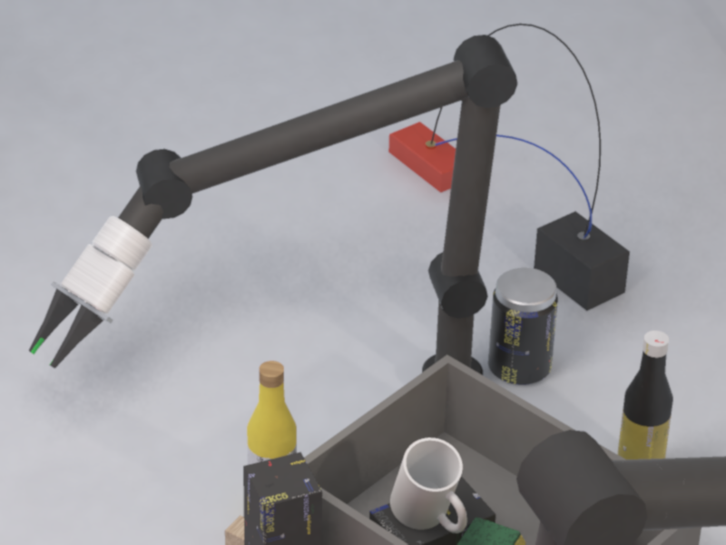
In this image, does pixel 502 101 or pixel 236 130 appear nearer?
pixel 502 101

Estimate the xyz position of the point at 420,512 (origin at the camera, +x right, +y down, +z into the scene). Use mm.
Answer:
(68, 283, 2713)

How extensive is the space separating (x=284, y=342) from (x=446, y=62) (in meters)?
0.75

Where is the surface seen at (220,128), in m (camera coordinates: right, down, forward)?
(-0.217, -0.220, 3.518)

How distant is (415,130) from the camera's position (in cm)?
346.0

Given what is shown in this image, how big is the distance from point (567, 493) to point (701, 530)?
706mm

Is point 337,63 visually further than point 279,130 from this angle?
Yes

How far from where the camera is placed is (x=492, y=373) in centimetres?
307.7

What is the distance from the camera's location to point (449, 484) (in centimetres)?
274.3

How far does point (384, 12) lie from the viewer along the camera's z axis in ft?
12.45

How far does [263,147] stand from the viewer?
111.08 inches

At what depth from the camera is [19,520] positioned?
2.84m

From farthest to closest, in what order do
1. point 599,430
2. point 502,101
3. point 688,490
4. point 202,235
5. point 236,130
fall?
point 236,130 > point 202,235 > point 599,430 > point 502,101 > point 688,490

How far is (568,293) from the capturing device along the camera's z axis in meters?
3.21

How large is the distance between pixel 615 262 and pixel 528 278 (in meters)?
0.20

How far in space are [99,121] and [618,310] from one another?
2.875ft

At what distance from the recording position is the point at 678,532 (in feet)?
8.81
